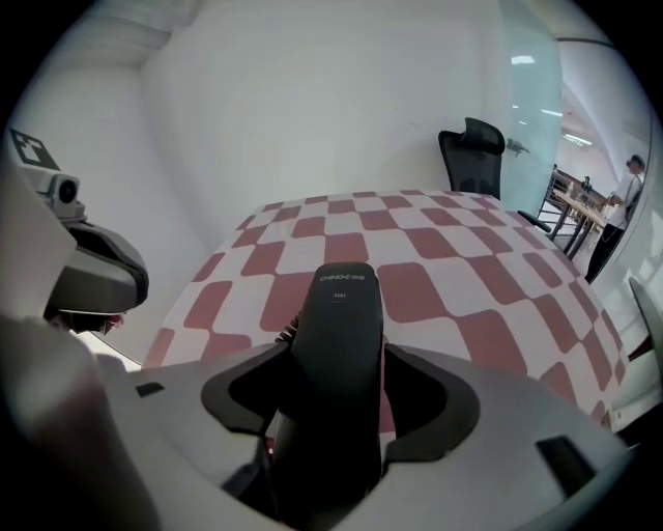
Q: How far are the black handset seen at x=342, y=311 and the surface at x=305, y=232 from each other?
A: around 21.9 centimetres
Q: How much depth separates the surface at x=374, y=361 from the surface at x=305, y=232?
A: around 20.9 centimetres
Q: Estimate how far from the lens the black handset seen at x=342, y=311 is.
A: around 10.3 centimetres
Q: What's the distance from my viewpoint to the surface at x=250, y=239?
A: around 31.1 centimetres
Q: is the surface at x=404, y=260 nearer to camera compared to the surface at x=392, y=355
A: no
